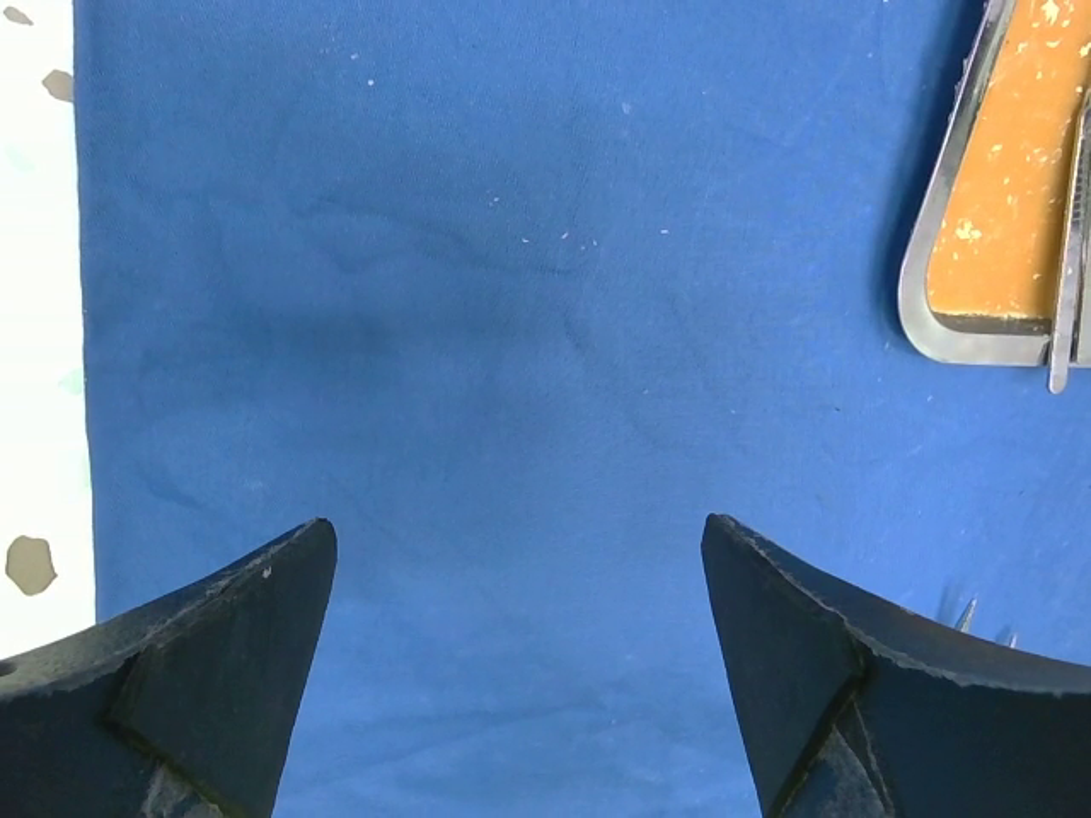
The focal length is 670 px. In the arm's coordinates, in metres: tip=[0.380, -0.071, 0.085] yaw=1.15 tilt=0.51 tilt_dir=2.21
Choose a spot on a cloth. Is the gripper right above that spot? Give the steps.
Cloth: at (508, 288)
Where the gripper would land: (471, 413)
Gap right in the picture ≈ 0.012 m
Gap up in the picture ≈ 0.038 m
Picture right, in the arm's axes = (cos(yaw), sin(yaw)) = (cos(1.15), sin(1.15)) = (0.408, 0.913)
Picture up, in the arm's axes = (-sin(yaw), cos(yaw)) = (-0.913, 0.408)
Move = gap right × picture right + gap up × picture up = 0.012 × (0.408, 0.913) + 0.038 × (-0.913, 0.408) = (-0.030, 0.026) m
New position = tip + move = (0.380, -0.071) + (-0.030, 0.026) = (0.350, -0.045) m
Length of the move = √((-0.030)² + 0.026²) = 0.040 m
Lined up (within 0.02 m)? 0.040 ≥ 0.02, so no
